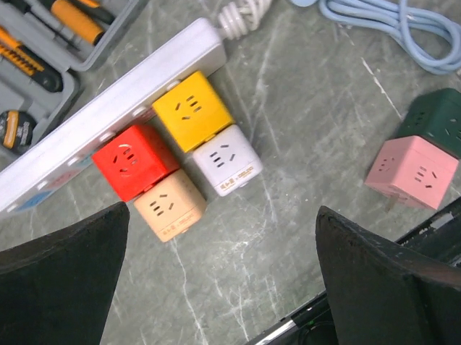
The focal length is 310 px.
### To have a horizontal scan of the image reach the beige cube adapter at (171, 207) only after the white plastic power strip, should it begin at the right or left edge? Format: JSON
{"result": "left"}

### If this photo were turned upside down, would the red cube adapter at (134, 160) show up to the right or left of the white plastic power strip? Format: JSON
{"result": "left"}

